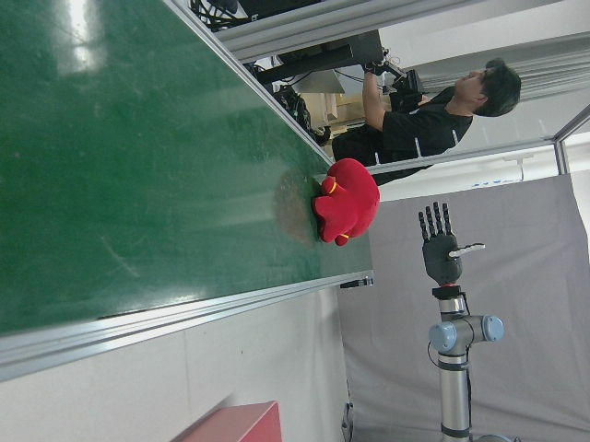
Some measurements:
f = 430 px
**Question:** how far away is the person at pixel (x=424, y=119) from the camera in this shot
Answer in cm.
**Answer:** About 188.4 centimetres.

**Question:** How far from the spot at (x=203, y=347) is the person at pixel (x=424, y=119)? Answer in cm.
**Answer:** About 151.4 centimetres.

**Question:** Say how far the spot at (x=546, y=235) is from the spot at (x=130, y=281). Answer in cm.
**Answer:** About 167.7 centimetres apart.

